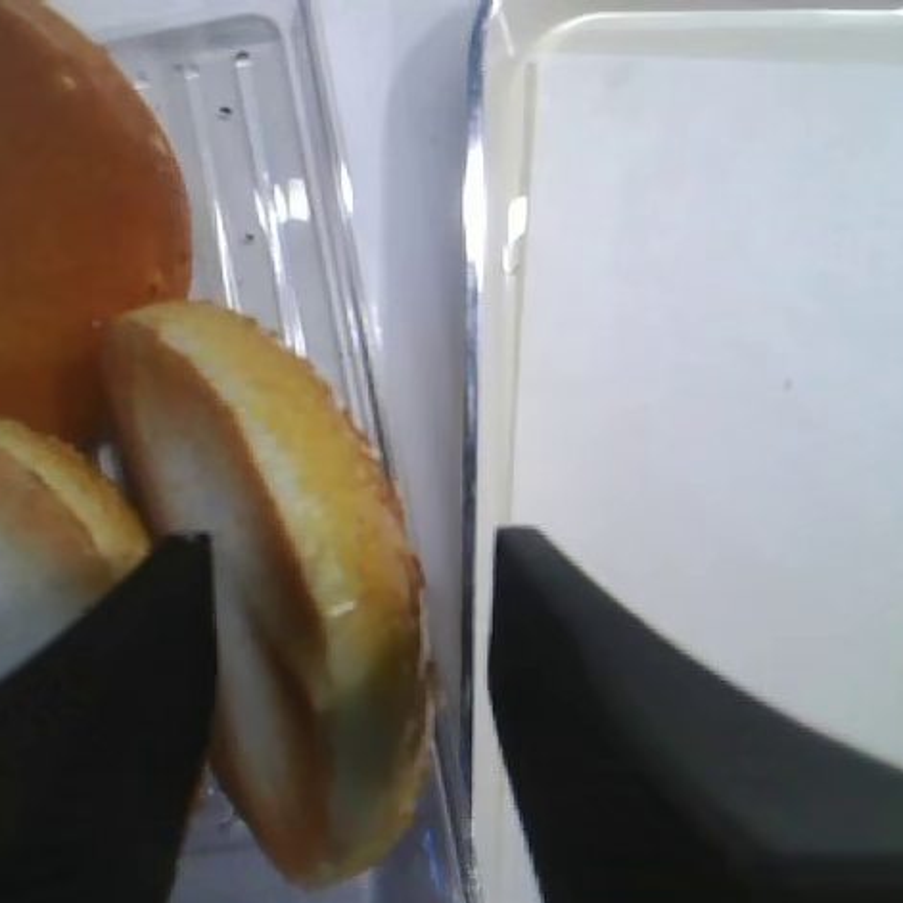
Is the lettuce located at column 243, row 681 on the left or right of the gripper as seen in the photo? I can't tell, because I don't see any lettuce.
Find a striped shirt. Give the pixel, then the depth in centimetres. This image doesn't seem to have a striped shirt in it.
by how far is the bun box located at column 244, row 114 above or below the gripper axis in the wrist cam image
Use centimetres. Target offset 5.7 cm up.
